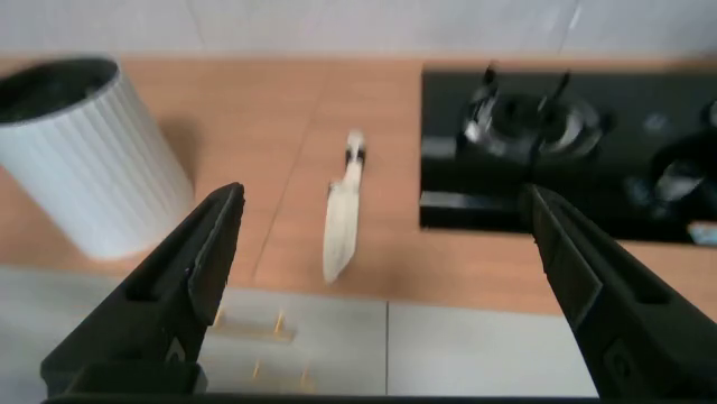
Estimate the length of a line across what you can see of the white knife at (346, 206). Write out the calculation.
Physical size ~ 4.4 cm
Endpoints: (327, 205), (358, 208)
Apparent size = sqrt((358 - 327)**2 + (208 - 205)**2) = 31 px
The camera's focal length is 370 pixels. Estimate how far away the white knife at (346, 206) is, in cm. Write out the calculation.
Depth = focal length * physical size / apparent size = 370 * 4.4 / 31 = 52.5 cm
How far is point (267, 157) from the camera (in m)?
0.600
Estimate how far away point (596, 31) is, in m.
0.708
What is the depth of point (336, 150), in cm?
60.2
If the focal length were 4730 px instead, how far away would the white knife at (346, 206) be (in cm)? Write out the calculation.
Depth = focal length * physical size / apparent size = 4730 * 4.4 / 31 = 671.4 cm
